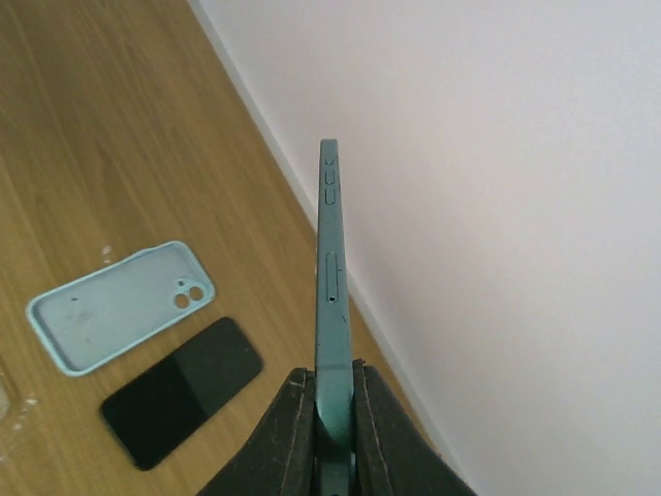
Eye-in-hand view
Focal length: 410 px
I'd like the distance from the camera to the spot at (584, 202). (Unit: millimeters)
approximately 370 millimeters

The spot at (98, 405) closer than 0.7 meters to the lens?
yes

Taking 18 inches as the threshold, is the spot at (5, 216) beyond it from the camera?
no

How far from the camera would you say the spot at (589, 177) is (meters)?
approximately 0.361 meters

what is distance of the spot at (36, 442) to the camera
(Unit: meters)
approximately 0.301 meters

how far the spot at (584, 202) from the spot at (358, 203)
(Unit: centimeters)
approximately 26.2 centimeters

